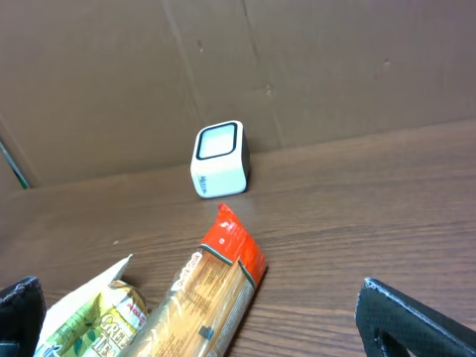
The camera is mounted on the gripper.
The vertical component of the green packet seen at x=93, y=322's offset from the gripper axis, in the wrist image, is 19 cm down.
Depth aside, aligning with the pasta packet seen at x=189, y=328 needs a move of 1 cm to the left and 15 cm down.
The lateral offset of the green packet seen at x=93, y=322 from the gripper fingertips is 10 cm to the left.
The green packet seen at x=93, y=322 is at a depth of 31 cm.
